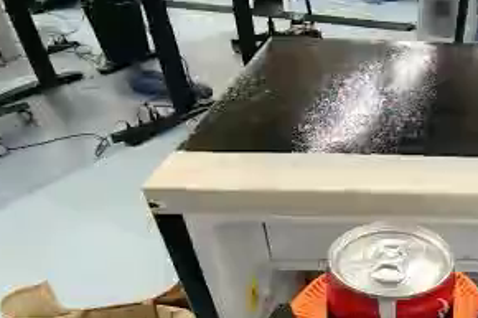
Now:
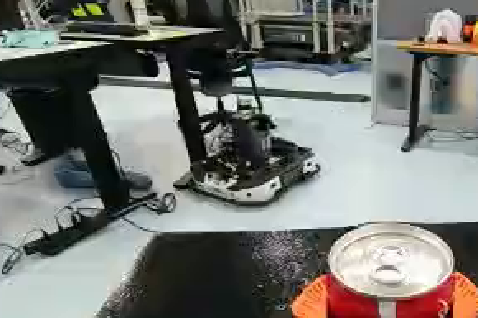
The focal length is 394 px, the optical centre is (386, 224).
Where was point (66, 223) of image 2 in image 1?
[146, 119]
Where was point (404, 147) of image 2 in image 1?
hidden
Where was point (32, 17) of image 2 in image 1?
out of view
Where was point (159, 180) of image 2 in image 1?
[217, 92]
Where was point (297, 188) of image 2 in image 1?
hidden
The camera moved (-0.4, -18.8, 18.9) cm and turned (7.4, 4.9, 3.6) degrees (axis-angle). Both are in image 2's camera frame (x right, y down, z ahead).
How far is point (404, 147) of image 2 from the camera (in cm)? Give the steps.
Same point in image 1: hidden, so can't triangulate
Estimated depth ≈ 280.9 cm
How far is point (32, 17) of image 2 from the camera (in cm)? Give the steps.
Same point in image 1: out of view, so can't triangulate
Estimated depth ≈ 158.6 cm
